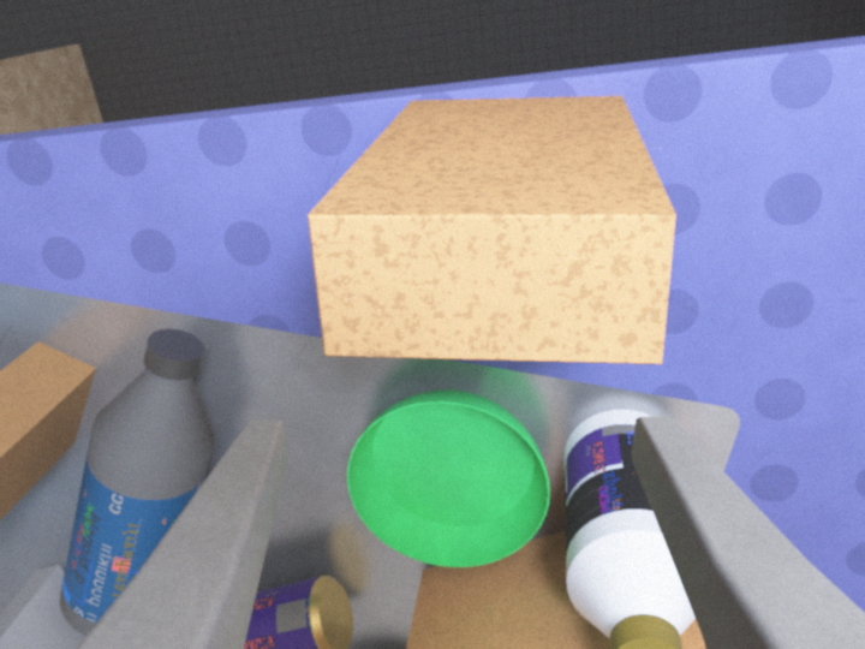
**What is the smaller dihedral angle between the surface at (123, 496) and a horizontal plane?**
3 deg

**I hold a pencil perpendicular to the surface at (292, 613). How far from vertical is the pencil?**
57 deg

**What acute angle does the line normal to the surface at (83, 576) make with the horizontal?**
69 deg

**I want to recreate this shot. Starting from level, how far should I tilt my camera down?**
63 deg

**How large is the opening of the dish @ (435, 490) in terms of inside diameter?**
115 mm

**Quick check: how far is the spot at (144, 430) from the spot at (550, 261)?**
292 mm

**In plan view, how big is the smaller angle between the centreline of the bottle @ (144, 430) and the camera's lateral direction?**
70 deg

